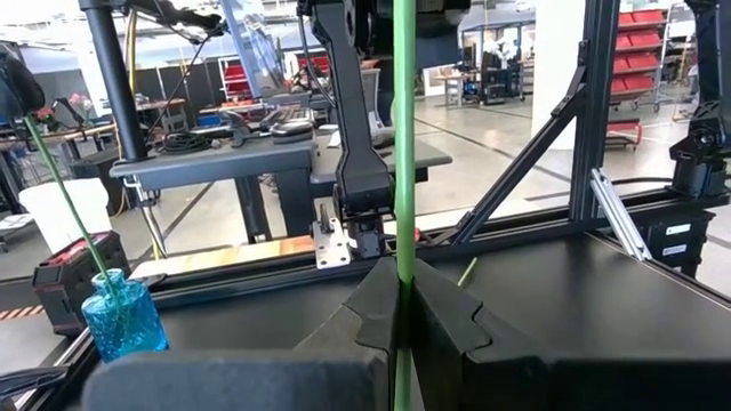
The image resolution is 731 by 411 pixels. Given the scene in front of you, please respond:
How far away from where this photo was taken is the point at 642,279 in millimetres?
468

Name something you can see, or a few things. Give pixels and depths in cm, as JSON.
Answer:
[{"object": "thin green stem", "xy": [402, 136], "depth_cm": 9.5}]

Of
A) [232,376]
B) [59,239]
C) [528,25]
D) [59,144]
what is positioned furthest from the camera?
[528,25]

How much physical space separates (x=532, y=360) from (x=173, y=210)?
3.890 metres

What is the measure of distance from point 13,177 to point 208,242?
86.58 inches

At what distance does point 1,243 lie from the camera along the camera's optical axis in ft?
9.919

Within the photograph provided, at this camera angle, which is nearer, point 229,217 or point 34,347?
point 34,347

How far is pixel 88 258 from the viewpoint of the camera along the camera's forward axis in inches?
75.43

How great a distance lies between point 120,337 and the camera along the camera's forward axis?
0.399 meters

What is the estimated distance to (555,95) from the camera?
3661 mm

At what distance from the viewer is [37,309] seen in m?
2.112

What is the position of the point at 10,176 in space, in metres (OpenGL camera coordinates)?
(-3.240, 0.294, -3.317)

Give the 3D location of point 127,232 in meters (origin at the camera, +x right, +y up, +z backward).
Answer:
(-1.989, -0.193, -3.022)

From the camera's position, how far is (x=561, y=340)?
38.3 centimetres

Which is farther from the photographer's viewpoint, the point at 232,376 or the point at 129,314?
the point at 129,314

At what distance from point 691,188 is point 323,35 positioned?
2.219ft

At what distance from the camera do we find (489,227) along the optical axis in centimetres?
61.5

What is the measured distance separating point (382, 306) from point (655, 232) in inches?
28.39
